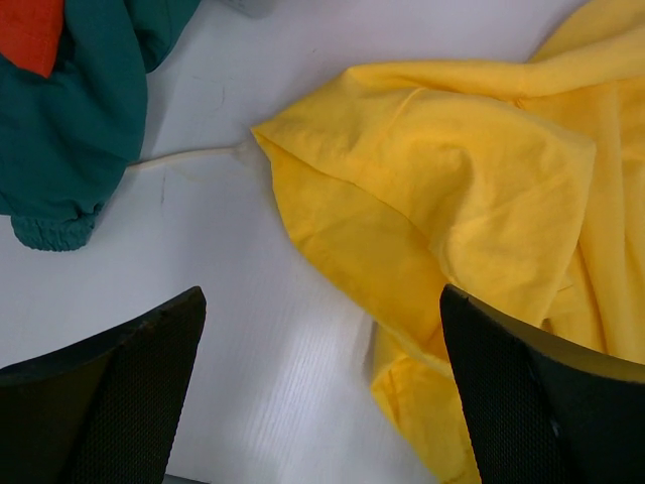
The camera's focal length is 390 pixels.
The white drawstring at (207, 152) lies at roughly 321 millimetres from the camera.
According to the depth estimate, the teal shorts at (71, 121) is 247 millimetres from the camera.
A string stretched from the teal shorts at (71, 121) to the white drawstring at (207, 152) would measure 98 millimetres.
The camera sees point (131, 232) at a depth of 312 millimetres.
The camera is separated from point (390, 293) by 309 millimetres.
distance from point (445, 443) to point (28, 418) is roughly 327 millimetres
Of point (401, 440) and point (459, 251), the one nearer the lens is point (459, 251).
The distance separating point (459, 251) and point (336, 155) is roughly 115 millimetres.
